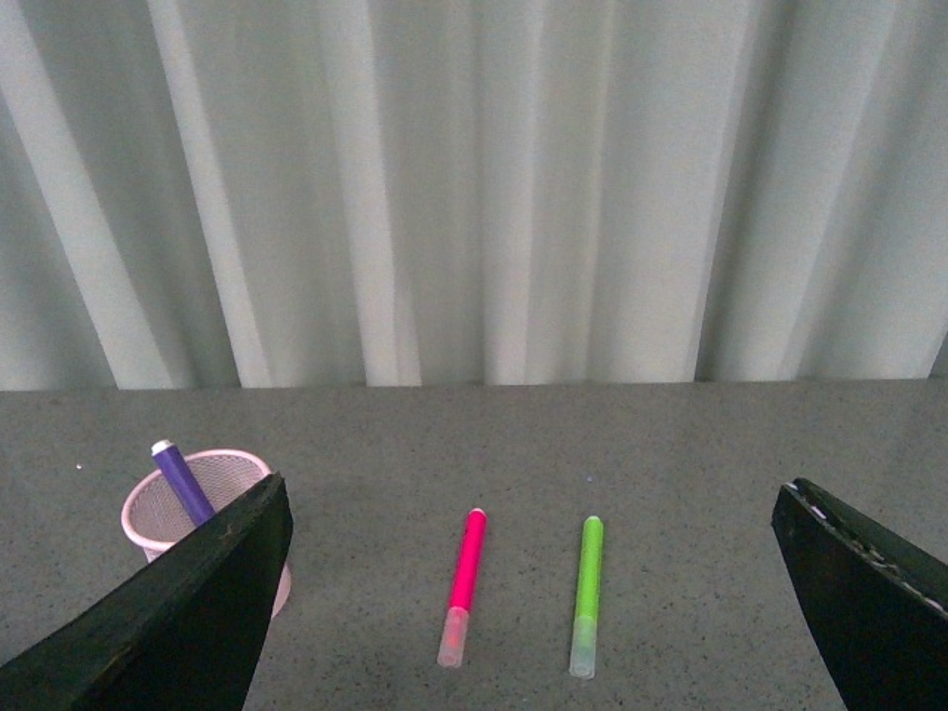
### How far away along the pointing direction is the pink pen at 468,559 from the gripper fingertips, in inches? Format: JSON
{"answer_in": 9.0}

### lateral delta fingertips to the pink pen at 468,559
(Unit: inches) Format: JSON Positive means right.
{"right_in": -0.5}

